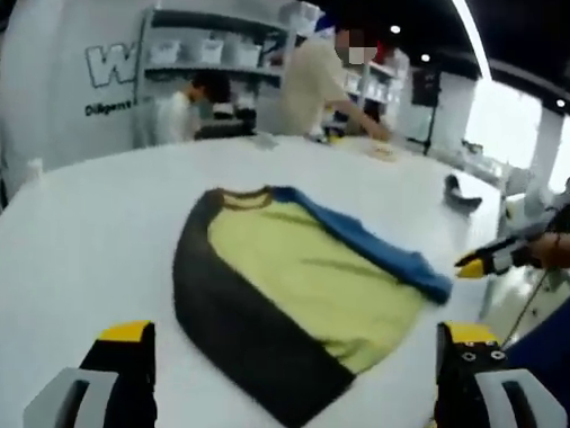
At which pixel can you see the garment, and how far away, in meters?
(301, 283), 0.262 meters

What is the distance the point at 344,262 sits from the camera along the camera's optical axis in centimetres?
28.4

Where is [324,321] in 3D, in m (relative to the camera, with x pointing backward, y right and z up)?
(-0.211, 0.038, -0.103)

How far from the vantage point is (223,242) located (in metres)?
0.333

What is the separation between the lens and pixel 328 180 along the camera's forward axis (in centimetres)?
50.1

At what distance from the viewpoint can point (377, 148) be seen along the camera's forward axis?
0.707 metres

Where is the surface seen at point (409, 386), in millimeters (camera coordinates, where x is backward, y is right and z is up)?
(-147, 107, -150)

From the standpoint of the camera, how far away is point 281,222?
0.367 m

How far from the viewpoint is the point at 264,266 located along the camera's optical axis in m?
0.288

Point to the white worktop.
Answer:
(76, 243)

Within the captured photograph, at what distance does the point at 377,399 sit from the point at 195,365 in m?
0.166

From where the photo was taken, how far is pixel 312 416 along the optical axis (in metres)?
0.133

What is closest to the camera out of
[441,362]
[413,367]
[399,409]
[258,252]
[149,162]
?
[441,362]

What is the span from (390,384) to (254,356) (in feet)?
0.402

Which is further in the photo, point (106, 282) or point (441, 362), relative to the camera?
point (106, 282)

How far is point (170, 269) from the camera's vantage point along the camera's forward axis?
294 mm

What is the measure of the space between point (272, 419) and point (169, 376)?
103mm

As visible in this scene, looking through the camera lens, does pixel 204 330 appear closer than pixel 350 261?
Yes

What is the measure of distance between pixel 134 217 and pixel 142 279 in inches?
7.92
